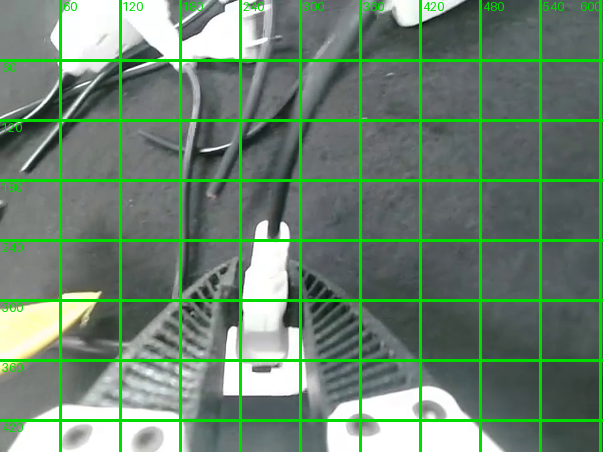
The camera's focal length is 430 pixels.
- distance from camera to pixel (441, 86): 16 centimeters
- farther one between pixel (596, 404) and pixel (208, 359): pixel (596, 404)
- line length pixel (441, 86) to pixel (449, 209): 5 centimeters
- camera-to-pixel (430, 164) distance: 15 centimeters
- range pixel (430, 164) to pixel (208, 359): 10 centimeters
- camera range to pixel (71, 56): 20 centimeters
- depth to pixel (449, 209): 14 centimeters
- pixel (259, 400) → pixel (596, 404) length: 10 centimeters
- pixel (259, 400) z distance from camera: 14 centimeters
